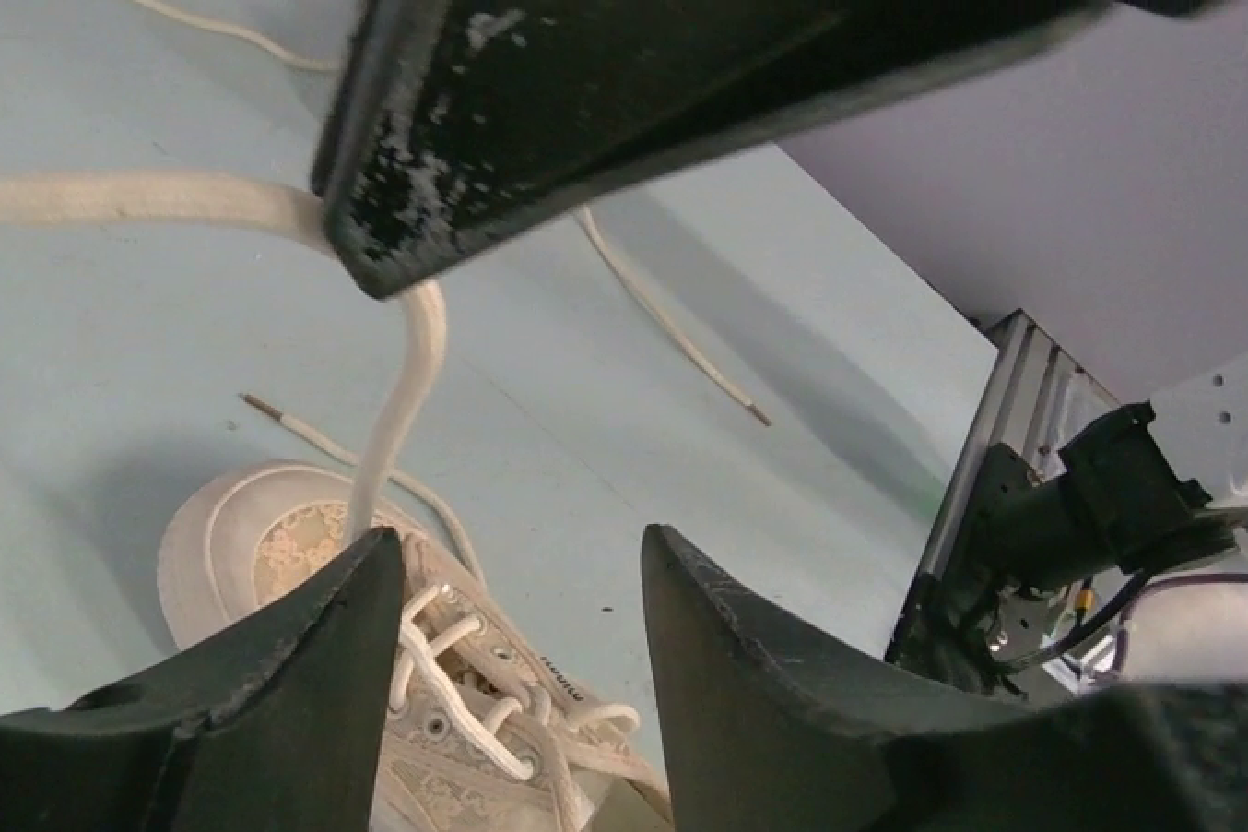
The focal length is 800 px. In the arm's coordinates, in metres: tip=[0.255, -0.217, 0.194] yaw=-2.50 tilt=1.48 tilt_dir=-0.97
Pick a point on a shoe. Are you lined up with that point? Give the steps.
Shoe: at (522, 801)
Going straight down, the gripper lands at: (315, 750)
Error right in the image: about 0.053 m
Error up in the image: about -0.024 m
Image right, in the arm's axes = (cos(yaw), sin(yaw)) = (cos(-2.50), sin(-2.50)) = (-0.801, -0.598)
Image up, in the arm's axes = (-sin(yaw), cos(yaw)) = (0.598, -0.801)
Move = error right * image right + error up * image up = 0.053 * (-0.801, -0.598) + (-0.024) * (0.598, -0.801) = (-0.057, -0.012) m
Goal = tip + move = (0.255, -0.217) + (-0.057, -0.012) = (0.198, -0.229) m
Distance to move = sqrt((-0.057)^2 + (-0.012)^2) = 0.058 m
Lined up (within 0.02 m)? 0.058 >= 0.02, so no
